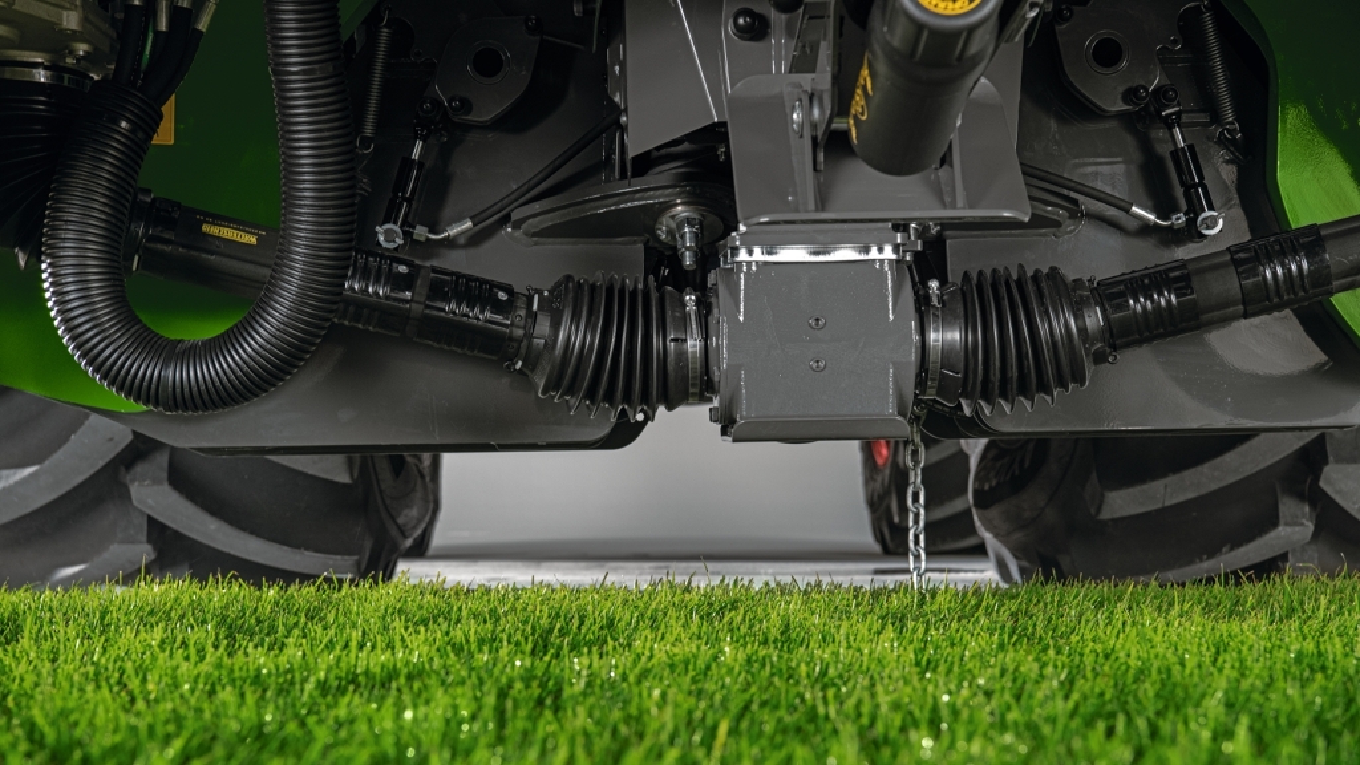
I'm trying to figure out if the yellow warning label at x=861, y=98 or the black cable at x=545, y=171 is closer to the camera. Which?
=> yellow warning label
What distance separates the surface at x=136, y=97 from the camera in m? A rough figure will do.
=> 2.0
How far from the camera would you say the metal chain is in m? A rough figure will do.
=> 2.2
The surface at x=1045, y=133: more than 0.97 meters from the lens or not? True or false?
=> true
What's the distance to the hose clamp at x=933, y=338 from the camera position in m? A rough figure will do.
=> 2.0
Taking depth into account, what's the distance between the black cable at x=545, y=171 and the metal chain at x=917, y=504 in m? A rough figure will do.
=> 0.7
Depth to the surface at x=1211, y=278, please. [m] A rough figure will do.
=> 2.0
